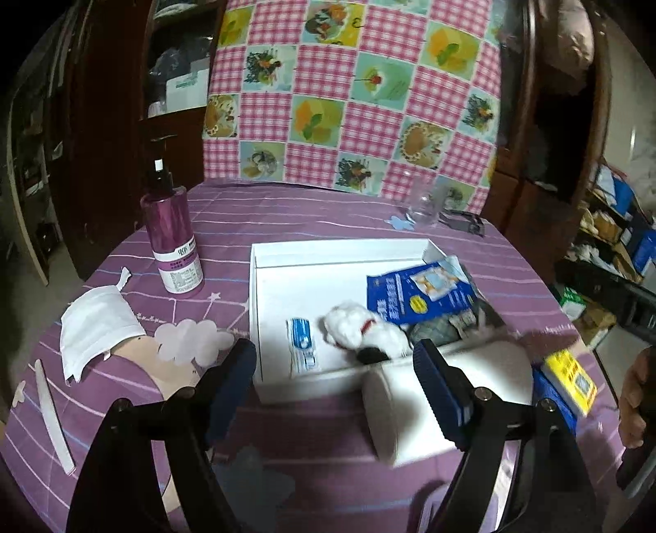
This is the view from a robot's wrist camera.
> Which of the white plush toy near (357, 330) and the shallow white box near (340, 246) is at the greater distance from the camera?
The shallow white box lies farther out.
> Guess how far the blue packet near (418, 293) is from the lens. (in cm) Round it.
27 cm.
> In this picture, how far from the camera is point (292, 182), in cm? Round it.
About 60 cm.
> Find which of the white roll near (403, 411) and the purple pump bottle near (172, 238) lies farther from the camera.
That would be the purple pump bottle.
> What's the front-to-back distance from point (219, 433) to the checked cloth near (447, 328), relative to the camera, in cm? Round it.
Close to 17 cm.
